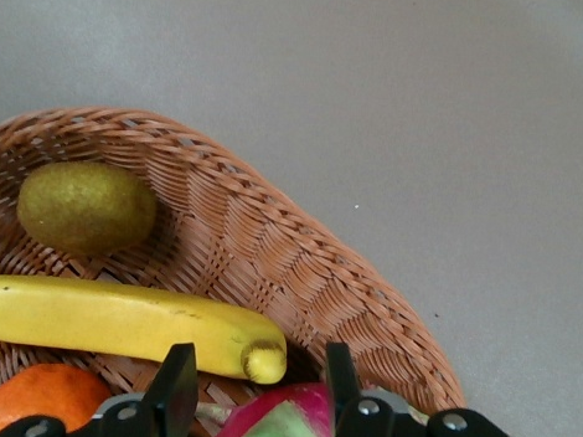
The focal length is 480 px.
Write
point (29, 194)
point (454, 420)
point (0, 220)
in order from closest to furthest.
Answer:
point (454, 420)
point (29, 194)
point (0, 220)

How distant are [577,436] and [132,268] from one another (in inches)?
11.37

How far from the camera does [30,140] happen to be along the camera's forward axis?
252 millimetres

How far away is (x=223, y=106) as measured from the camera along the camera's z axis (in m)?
0.317

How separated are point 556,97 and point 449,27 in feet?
0.278

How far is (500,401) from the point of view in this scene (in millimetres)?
295

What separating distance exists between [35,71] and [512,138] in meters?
0.324

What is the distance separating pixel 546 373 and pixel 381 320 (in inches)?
5.17

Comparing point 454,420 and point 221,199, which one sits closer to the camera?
point 454,420

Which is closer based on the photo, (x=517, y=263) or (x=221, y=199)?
(x=221, y=199)

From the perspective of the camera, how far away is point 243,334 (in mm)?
243

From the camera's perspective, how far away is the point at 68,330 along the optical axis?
25.4cm

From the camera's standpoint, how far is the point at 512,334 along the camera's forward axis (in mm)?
299

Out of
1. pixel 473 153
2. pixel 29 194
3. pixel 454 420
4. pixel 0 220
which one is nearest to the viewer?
pixel 454 420

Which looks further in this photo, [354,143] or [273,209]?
[354,143]

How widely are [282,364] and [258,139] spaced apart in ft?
0.485

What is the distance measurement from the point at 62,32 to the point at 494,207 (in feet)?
1.030

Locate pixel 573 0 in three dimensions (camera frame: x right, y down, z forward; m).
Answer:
(0.194, -0.150, 0.320)

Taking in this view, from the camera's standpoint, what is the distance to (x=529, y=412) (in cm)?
29.4

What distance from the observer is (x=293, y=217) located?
0.813 feet

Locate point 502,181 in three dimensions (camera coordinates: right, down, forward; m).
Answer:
(0.137, -0.024, 0.309)

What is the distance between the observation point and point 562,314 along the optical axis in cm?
30.0

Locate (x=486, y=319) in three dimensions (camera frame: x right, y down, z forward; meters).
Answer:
(0.121, 0.063, 0.300)
